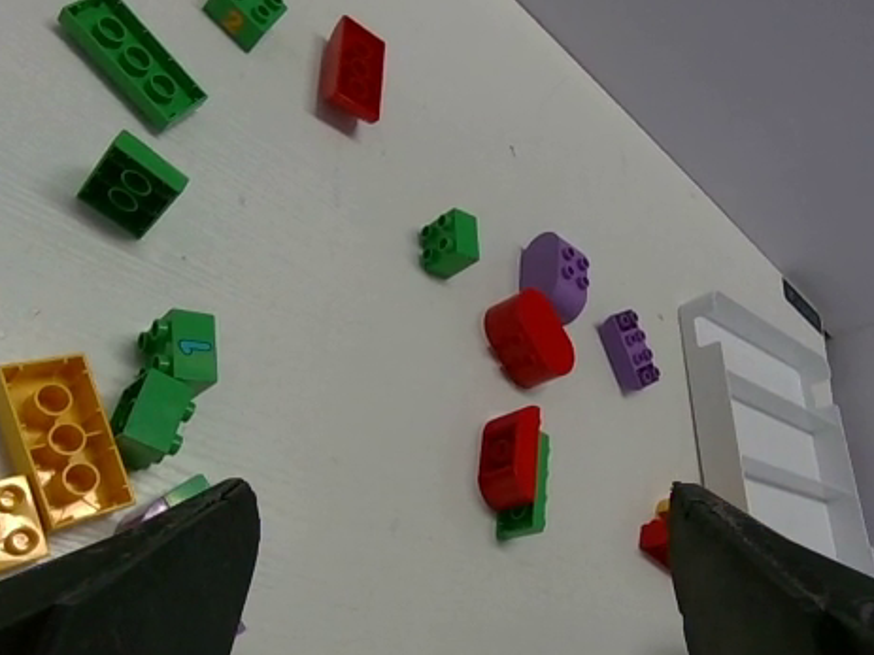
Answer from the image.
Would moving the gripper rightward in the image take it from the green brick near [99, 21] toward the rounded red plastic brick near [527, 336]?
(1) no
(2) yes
(2) yes
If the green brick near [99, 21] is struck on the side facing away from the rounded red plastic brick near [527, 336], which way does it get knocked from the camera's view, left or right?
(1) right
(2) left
(1) right
